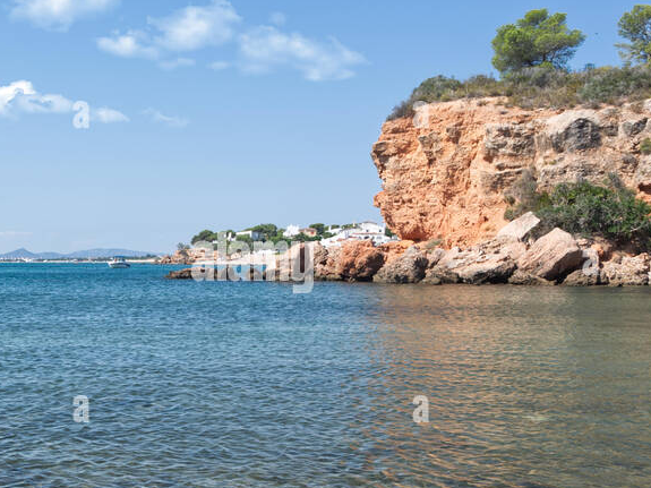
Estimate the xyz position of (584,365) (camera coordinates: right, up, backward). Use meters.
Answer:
(5.95, -2.84, -18.42)

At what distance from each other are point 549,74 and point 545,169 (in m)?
10.9

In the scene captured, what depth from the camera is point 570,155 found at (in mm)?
55483

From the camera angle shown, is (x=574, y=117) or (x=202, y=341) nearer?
(x=202, y=341)

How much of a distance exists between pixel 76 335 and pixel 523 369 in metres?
15.9

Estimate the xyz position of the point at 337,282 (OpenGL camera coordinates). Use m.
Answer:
(0.90, -3.18, -62.85)

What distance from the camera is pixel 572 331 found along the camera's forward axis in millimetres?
25003

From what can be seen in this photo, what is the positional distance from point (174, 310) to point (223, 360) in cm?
1947

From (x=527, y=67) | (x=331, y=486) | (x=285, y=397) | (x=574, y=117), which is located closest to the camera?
(x=331, y=486)

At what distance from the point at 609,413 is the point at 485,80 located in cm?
5468

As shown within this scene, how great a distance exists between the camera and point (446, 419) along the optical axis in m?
13.0

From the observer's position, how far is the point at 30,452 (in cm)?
1050

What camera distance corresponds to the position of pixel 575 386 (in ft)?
51.9

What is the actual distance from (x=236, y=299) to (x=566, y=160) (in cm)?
2503

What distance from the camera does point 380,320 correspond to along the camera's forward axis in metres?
30.4

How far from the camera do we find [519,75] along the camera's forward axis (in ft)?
215

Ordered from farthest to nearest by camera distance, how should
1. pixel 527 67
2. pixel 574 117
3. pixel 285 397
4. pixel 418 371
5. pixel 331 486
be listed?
pixel 527 67 > pixel 574 117 > pixel 418 371 > pixel 285 397 > pixel 331 486

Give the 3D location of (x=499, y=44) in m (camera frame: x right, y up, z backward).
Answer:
(15.04, 17.25, -71.88)

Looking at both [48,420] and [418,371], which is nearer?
[48,420]

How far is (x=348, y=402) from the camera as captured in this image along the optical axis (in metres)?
14.6

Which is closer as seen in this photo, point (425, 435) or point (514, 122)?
point (425, 435)

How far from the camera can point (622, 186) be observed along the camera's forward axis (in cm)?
5365

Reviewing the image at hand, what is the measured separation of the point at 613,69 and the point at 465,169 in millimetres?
12663
